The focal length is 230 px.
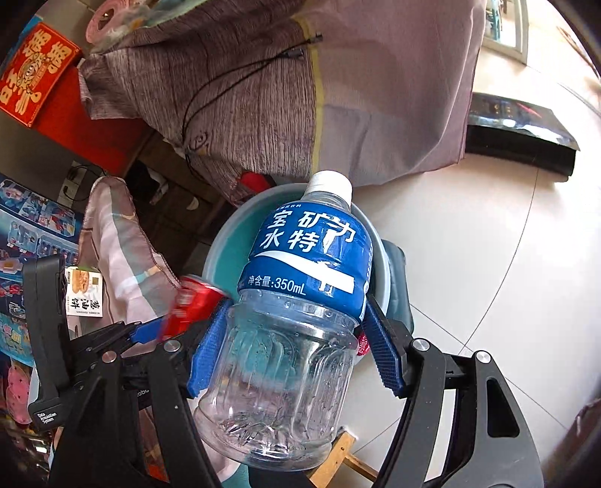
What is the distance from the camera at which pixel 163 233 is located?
67.6 centimetres

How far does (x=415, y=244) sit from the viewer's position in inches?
23.23

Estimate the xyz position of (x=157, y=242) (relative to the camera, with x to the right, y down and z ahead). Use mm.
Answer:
(-471, 2, 675)

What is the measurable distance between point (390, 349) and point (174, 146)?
55.9 centimetres

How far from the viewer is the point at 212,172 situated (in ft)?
1.138

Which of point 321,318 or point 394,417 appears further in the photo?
point 394,417

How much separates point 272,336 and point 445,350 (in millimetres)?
594

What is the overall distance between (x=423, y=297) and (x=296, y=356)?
1.879ft

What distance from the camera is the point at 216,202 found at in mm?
757

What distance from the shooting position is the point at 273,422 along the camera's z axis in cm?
7.1

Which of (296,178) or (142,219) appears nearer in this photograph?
(296,178)

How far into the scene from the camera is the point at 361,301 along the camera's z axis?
0.319 ft

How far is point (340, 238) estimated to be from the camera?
9.6 centimetres

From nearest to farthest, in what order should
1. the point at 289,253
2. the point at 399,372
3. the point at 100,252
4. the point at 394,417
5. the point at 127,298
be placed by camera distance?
1. the point at 399,372
2. the point at 289,253
3. the point at 127,298
4. the point at 100,252
5. the point at 394,417

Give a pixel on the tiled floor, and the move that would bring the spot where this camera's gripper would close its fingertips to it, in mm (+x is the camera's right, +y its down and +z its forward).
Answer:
(488, 243), offset (530, -32, 351)

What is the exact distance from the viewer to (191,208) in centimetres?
70.9

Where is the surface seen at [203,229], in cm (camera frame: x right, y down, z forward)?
(-33.5, -4.3, 78.0)

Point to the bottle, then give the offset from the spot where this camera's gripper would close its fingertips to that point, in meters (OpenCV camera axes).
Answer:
[301, 300], offset (0.000, -0.014, -0.044)

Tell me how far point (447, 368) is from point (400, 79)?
1.312 ft
